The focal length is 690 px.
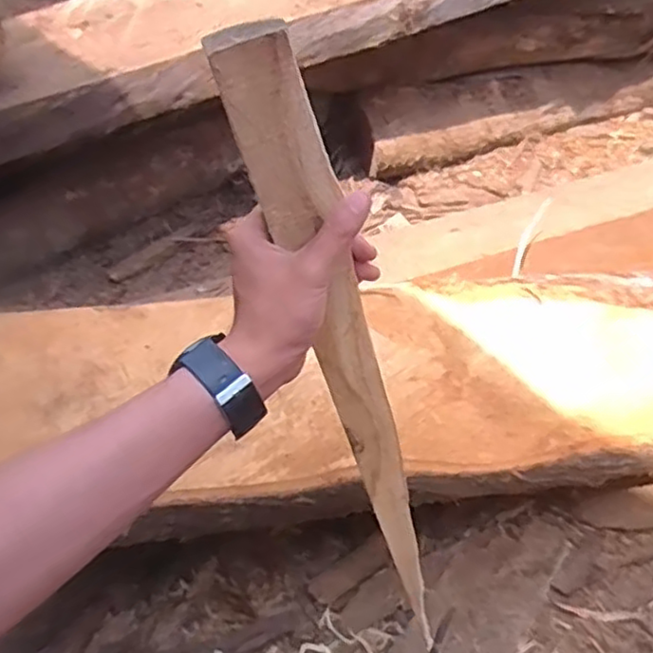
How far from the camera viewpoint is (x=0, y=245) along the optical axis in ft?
4.456

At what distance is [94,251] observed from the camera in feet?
4.756

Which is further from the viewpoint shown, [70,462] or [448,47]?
[448,47]

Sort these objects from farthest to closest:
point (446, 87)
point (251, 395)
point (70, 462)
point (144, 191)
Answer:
point (446, 87), point (144, 191), point (251, 395), point (70, 462)

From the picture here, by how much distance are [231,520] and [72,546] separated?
47.9 cm

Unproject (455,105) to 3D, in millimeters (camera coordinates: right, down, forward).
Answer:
(313, -536, 1653)

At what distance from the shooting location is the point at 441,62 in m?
1.630

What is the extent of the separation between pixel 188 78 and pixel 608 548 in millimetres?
995

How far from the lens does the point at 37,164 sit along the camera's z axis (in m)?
1.408

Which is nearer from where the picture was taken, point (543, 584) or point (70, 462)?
point (70, 462)

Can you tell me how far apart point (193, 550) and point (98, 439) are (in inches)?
27.92

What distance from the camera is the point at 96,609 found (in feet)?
3.236

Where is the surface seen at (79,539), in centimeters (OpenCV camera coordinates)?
(-13.1, 11.3, 36.8)

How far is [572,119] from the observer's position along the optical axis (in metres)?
1.771

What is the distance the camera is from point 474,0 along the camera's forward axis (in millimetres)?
1292

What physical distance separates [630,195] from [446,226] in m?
0.352

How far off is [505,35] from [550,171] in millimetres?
337

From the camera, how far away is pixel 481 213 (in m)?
1.358

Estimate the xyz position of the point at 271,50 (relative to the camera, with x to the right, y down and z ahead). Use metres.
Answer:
(-0.028, -0.143, 0.353)

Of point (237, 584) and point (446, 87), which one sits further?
point (446, 87)

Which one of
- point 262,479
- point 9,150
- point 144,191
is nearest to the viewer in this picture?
point 262,479

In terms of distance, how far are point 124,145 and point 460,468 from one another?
1.026 meters

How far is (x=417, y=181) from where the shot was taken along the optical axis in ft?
5.293
